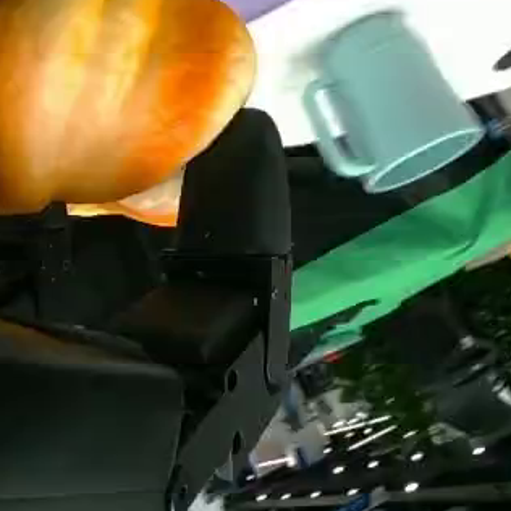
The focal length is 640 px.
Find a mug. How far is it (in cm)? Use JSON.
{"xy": [408, 126], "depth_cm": 37.0}
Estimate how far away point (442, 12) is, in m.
0.44
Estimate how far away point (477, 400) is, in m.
2.22
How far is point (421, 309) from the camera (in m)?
2.17
